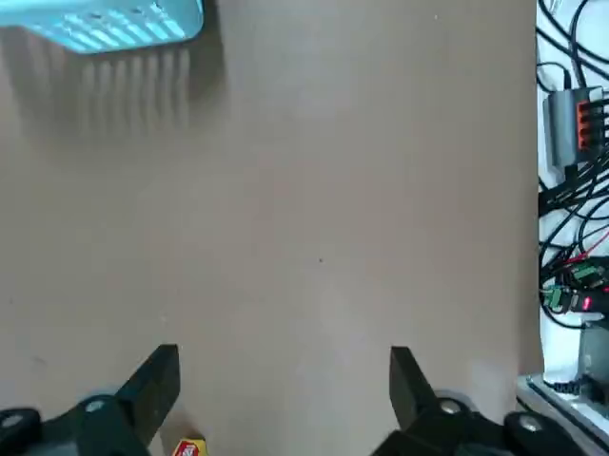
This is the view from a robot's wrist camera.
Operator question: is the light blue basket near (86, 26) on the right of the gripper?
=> no
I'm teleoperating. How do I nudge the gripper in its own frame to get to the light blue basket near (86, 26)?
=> left: 19.7 cm, up: 21.6 cm, forward: 20.5 cm
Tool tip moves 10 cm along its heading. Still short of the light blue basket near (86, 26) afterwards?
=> yes
